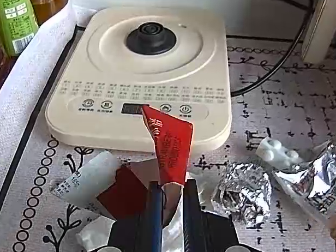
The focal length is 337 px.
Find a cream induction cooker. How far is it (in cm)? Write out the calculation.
Pixel: (142, 77)
Endpoints: (60, 74), (229, 85)
Apparent size = √((229 - 60)² + (85 - 74)²) = 169 px
Real size ≈ 17.2 cm
Distance from the camera = focal length · real size / apparent size = 337 · 17.2 / 169 = 34.3 cm
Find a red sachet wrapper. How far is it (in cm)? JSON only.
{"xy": [171, 148], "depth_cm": 12.7}
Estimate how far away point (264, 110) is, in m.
0.338
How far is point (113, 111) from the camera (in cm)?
29.9
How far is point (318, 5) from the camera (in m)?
0.319
